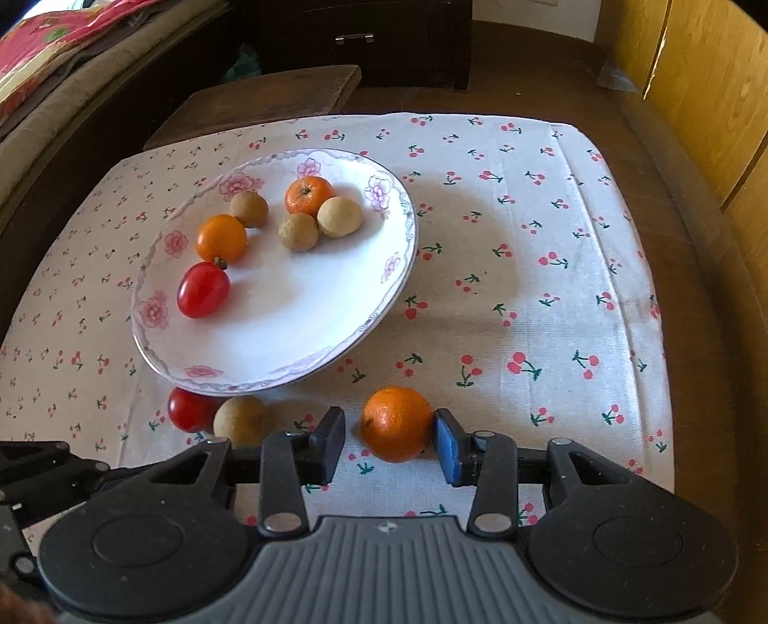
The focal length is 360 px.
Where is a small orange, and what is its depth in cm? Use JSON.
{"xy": [396, 423], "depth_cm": 13.2}
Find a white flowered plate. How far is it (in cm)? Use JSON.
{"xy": [292, 313], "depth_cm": 20.4}
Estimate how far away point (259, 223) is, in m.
0.231
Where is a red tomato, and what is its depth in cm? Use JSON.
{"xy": [204, 287], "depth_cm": 19.2}
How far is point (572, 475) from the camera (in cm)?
6.8
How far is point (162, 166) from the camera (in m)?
0.322
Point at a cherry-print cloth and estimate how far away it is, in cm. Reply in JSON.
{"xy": [523, 323], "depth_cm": 19.1}
